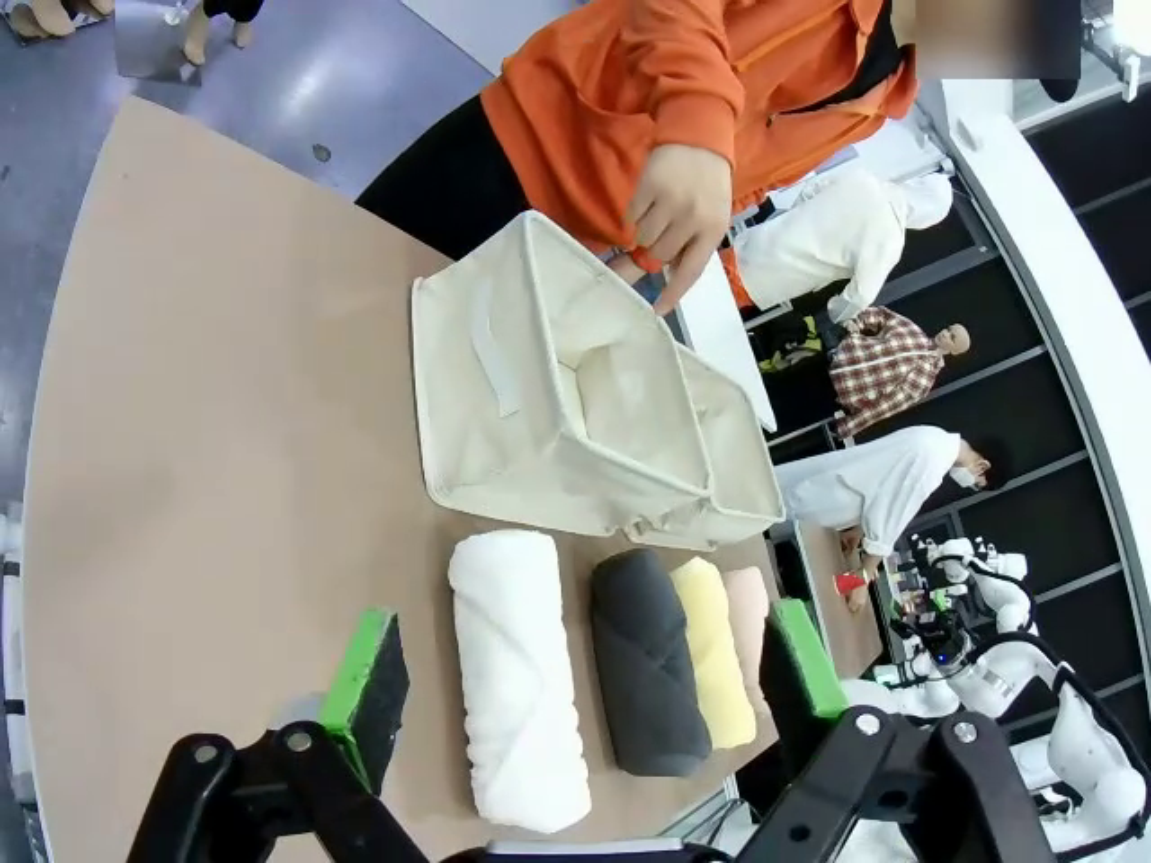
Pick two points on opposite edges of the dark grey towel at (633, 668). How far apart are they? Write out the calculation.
Physical span ~ 8.6 cm
Opposite edges: (599, 675), (689, 657)
Span in pixels = sqrt((689 - 599)**2 + (675 - 657)**2) = 92 px
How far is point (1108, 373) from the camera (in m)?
3.288
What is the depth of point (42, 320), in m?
0.965
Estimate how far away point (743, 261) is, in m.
2.371
